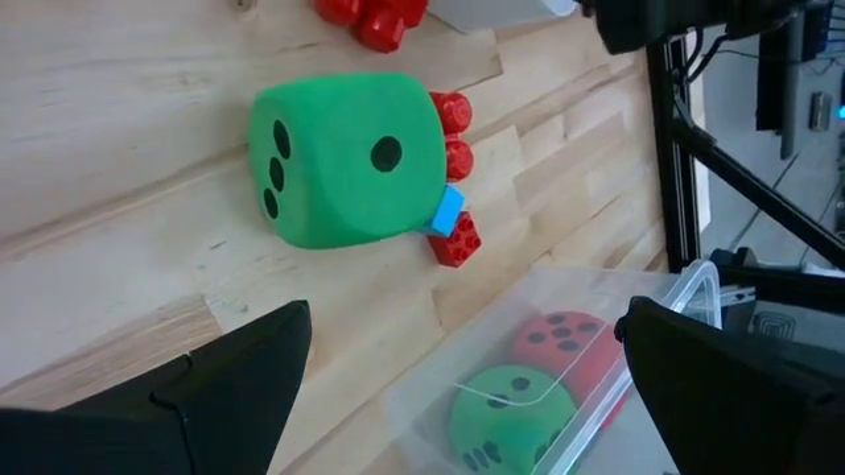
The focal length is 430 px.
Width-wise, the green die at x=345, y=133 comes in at 10.2 cm.
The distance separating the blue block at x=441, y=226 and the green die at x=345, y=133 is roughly 12.3 cm.
